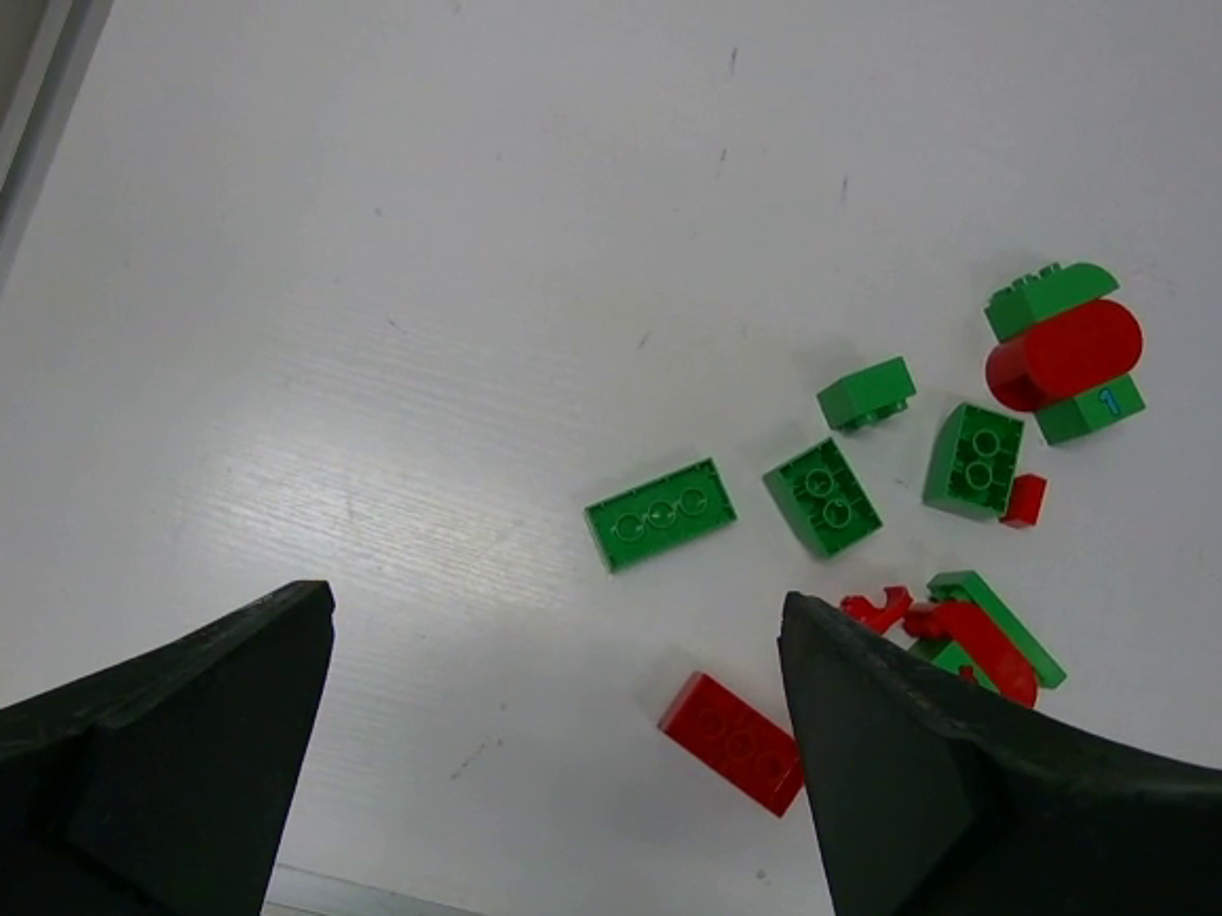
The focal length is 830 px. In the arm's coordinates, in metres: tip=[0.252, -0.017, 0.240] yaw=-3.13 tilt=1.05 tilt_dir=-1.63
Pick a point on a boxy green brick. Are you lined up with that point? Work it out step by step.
Boxy green brick: at (1087, 412)
Spot straight below the gripper: (512, 630)
Error right in the picture ≈ 0.263 m
Error up in the picture ≈ 0.101 m
Picture right, in the arm's axes = (cos(yaw), sin(yaw)) = (cos(-3.13), sin(-3.13)) = (-1.000, -0.012)
Picture up, in the arm's axes = (-sin(yaw), cos(yaw)) = (0.012, -1.000)
Move = error right * picture right + error up * picture up = 0.263 * (-1.000, -0.012) + 0.101 * (0.012, -1.000) = (-0.262, -0.104) m
New position = tip + move = (0.252, -0.017) + (-0.262, -0.104) = (-0.010, -0.121) m
Length of the move = sqrt((-0.262)^2 + (-0.104)^2) = 0.282 m
Lined up (within 0.02 m)? 0.282 >= 0.02, so no
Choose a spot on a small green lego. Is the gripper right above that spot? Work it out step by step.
Small green lego: at (868, 395)
Spot straight below the gripper: (512, 630)
Error right in the picture ≈ 0.156 m
Error up in the picture ≈ 0.105 m
Picture right, in the arm's axes = (cos(yaw), sin(yaw)) = (cos(-3.13), sin(-3.13)) = (-1.000, -0.012)
Picture up, in the arm's axes = (-sin(yaw), cos(yaw)) = (0.012, -1.000)
Move = error right * picture right + error up * picture up = 0.156 * (-1.000, -0.012) + 0.105 * (0.012, -1.000) = (-0.155, -0.107) m
New position = tip + move = (0.252, -0.017) + (-0.155, -0.107) = (0.097, -0.124) m
Length of the move = sqrt((-0.155)^2 + (-0.107)^2) = 0.188 m
Lined up (within 0.02 m)? 0.188 >= 0.02, so no
